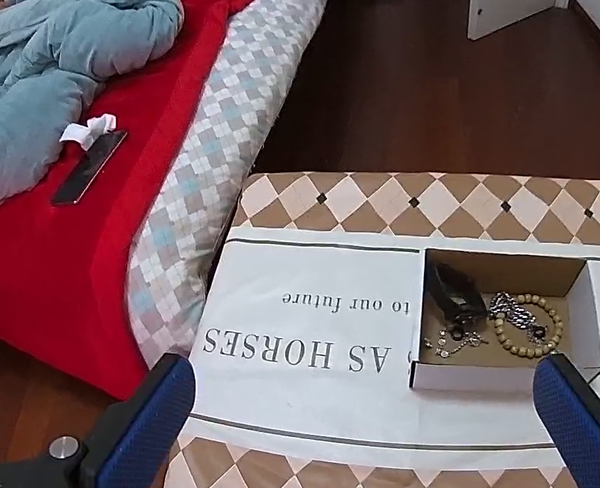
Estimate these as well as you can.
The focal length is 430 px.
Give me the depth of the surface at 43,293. 54.7 cm.
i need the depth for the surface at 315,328 45.7 cm.
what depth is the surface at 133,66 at 76.5 cm.
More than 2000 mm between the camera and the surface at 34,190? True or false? False.
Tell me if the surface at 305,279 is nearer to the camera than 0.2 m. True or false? False.
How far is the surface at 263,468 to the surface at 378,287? 23.2 cm.
